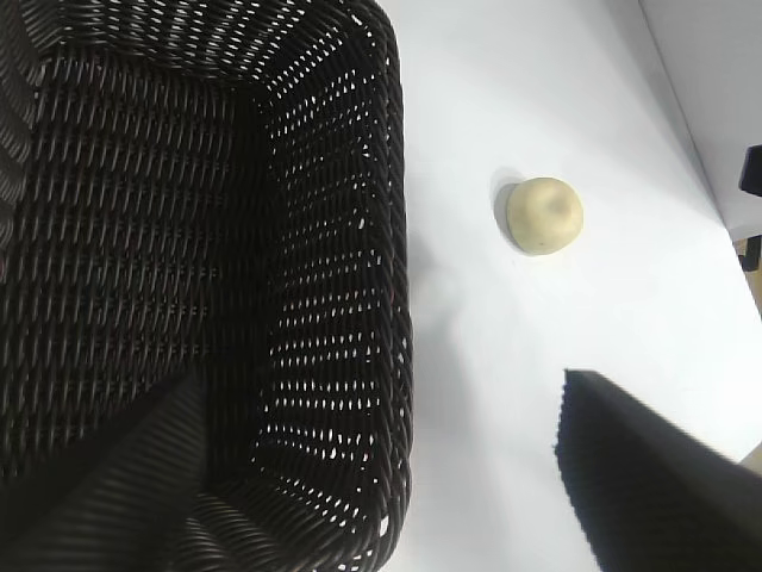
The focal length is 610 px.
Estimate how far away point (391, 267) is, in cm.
32.5
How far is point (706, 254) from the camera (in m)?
0.82
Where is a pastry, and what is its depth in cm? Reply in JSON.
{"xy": [547, 215], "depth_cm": 61.2}
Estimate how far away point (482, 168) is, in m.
0.62
